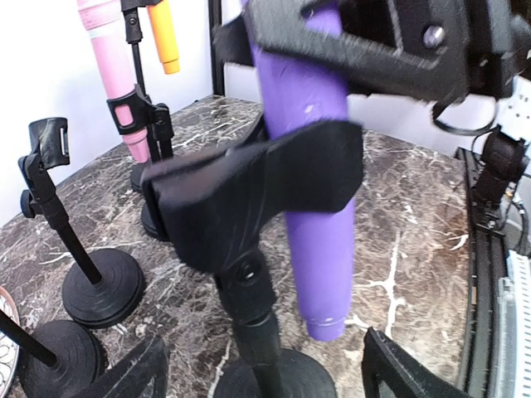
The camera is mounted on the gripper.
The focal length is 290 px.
> how much to nudge the hand left or right for the purple microphone at pixel 303,93
12 millimeters right
> alignment move for the pink microphone at pixel 102,16?
148 millimeters left; 161 millimeters up
> The purple microphone at pixel 303,93 is how far from the camera?
89 millimeters
> How far does the camera sit from the pink microphone at pixel 102,16?
197 millimeters
